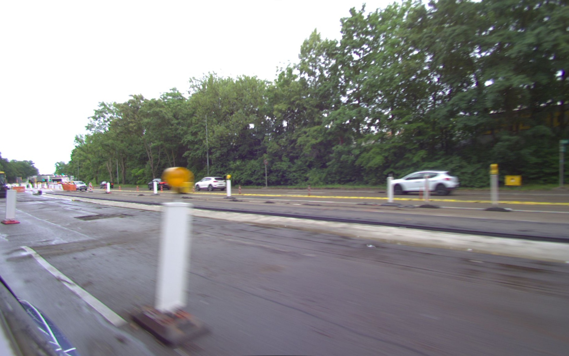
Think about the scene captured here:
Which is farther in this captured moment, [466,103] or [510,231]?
[466,103]

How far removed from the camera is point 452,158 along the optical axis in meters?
21.7

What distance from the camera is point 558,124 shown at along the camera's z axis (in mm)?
22005

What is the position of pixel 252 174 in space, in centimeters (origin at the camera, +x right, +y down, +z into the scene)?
(-326, -29, 3515)

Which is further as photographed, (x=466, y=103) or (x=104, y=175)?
(x=104, y=175)

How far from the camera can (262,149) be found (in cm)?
3835

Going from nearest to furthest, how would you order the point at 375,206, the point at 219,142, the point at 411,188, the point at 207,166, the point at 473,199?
the point at 375,206
the point at 473,199
the point at 411,188
the point at 219,142
the point at 207,166

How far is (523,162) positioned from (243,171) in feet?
86.1

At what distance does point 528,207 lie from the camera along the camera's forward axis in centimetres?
1084

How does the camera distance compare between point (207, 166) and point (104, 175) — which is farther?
point (104, 175)

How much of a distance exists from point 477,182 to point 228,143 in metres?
28.1

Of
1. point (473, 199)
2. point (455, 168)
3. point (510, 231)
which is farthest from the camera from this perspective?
point (455, 168)

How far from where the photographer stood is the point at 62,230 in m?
9.17

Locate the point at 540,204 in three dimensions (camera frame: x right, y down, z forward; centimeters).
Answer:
(1009, 104, 1143)

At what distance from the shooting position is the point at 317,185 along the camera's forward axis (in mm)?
28743

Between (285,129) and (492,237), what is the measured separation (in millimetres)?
35285

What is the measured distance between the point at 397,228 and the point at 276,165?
25408mm

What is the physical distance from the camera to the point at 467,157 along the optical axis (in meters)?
24.0

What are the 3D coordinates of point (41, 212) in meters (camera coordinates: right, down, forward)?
(-12.36, 1.80, 15.29)

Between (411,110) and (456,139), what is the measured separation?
20.4 feet

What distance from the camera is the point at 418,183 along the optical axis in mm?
18800

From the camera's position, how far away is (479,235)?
690cm

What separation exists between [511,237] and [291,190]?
76.0 feet
